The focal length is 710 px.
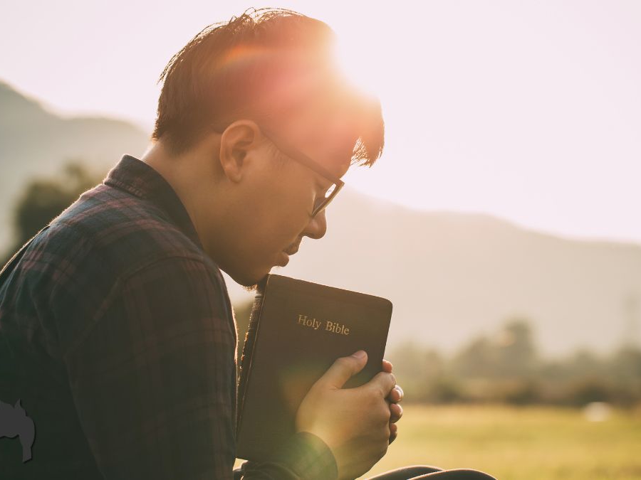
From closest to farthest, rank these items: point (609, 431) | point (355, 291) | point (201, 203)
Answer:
point (201, 203), point (355, 291), point (609, 431)

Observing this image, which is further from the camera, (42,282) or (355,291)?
(355,291)

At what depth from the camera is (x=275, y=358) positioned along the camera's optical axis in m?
2.10

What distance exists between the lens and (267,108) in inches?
74.1

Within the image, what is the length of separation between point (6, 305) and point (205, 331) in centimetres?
46

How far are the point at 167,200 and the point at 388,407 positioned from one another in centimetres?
84

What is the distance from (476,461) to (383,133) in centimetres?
1525

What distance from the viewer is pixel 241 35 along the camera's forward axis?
1997mm

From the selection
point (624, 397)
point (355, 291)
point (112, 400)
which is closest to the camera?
point (112, 400)

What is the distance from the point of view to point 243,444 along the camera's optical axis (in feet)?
6.87

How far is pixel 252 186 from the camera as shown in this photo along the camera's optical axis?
6.12 feet

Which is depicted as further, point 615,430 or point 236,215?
point 615,430

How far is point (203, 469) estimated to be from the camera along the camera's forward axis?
4.64 feet

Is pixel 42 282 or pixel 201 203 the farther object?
pixel 201 203

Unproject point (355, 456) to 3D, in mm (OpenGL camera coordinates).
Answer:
(95, -579, -1898)

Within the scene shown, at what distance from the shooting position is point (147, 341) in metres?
1.39

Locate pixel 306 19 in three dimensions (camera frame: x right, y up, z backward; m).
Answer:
(-0.04, 0.66, -2.12)

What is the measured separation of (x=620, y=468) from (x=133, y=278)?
15002 mm

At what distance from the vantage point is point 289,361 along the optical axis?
2076 millimetres

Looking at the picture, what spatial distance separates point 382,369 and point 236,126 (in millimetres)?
853

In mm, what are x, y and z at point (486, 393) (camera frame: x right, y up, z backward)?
(14491, -13412, -61144)

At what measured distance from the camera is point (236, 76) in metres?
1.91

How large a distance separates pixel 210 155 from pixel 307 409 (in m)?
0.71
